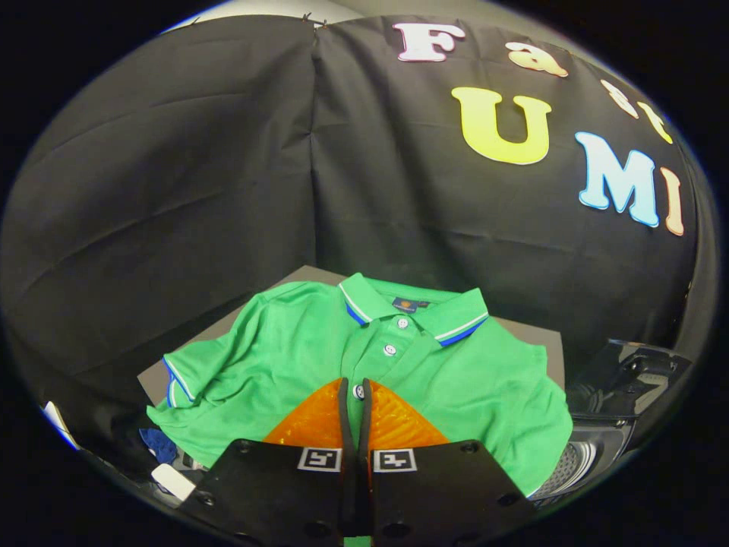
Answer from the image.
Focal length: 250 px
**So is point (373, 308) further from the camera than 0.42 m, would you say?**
nope

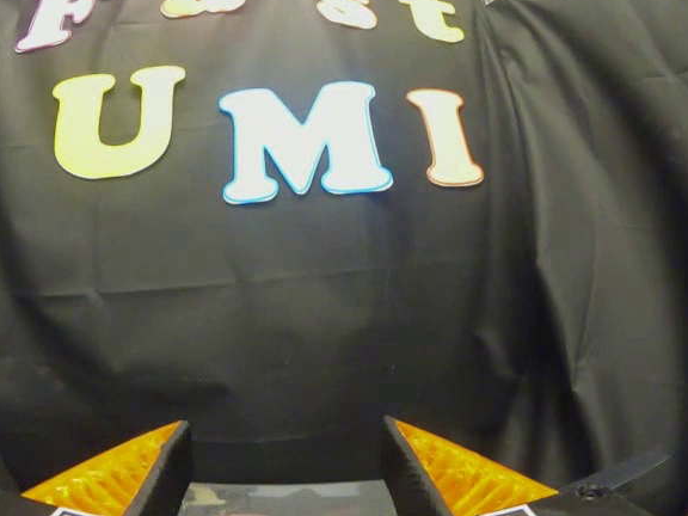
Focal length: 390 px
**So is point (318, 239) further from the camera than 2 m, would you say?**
nope

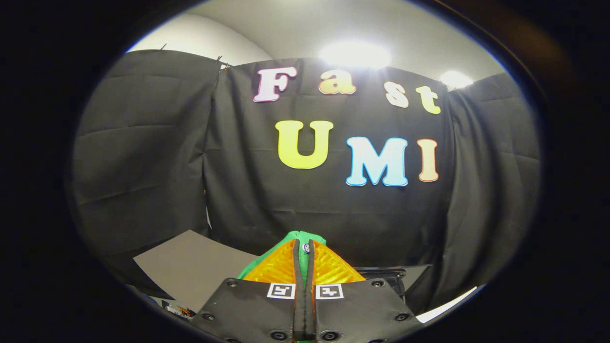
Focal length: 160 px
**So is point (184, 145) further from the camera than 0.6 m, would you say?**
yep

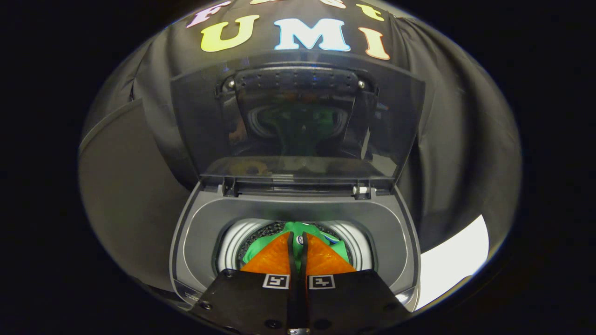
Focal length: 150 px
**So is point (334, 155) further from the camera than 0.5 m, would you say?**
nope

